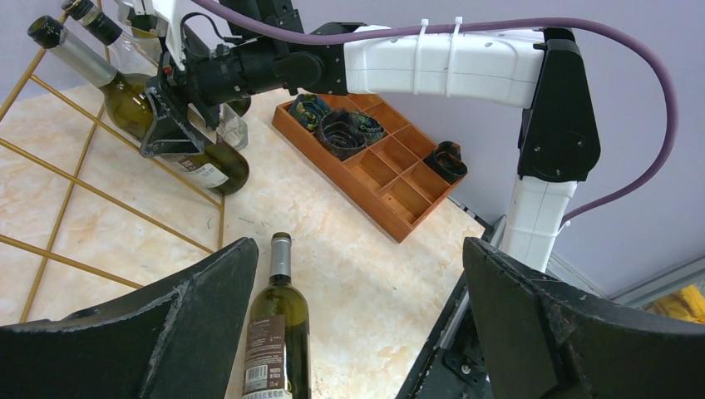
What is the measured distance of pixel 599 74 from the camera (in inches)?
23.63

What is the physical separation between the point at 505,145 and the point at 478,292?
2.248 ft

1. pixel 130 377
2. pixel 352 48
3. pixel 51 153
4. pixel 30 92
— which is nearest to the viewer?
pixel 130 377

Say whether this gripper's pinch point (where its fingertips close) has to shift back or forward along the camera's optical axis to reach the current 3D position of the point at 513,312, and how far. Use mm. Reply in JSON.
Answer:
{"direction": "back", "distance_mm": 48}

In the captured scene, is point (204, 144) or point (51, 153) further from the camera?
point (51, 153)

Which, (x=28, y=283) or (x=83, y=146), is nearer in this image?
(x=28, y=283)

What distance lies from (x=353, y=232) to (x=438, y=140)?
33.3 centimetres

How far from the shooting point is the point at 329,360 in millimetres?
479

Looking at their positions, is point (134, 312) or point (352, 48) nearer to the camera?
point (134, 312)

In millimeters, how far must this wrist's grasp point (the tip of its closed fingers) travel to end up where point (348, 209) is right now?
511

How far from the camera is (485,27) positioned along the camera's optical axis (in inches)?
13.20

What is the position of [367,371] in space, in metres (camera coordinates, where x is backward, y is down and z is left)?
(-0.488, 0.235, -0.012)

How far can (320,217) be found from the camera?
623 mm

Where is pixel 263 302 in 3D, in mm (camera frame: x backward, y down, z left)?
(-428, 123, 113)

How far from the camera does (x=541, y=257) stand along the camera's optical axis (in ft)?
1.397

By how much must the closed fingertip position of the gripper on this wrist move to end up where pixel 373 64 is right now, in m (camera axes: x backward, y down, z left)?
(-0.200, -0.151, -0.015)

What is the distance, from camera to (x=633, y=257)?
28.17 inches

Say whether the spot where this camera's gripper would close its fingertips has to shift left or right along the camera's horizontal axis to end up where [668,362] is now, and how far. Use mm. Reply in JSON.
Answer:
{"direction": "right", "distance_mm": 45}

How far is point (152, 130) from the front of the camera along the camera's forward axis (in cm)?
39.9

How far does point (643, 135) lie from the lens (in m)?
0.608

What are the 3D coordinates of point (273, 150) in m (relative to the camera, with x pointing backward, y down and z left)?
(-0.678, -0.092, 0.161)

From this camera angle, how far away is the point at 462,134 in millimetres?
784

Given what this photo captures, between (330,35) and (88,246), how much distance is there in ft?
1.304

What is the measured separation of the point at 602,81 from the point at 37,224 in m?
0.862

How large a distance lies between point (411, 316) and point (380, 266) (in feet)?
0.308

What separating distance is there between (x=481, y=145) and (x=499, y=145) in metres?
0.036

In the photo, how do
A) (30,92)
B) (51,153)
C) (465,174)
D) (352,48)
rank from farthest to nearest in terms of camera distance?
(465,174)
(30,92)
(51,153)
(352,48)
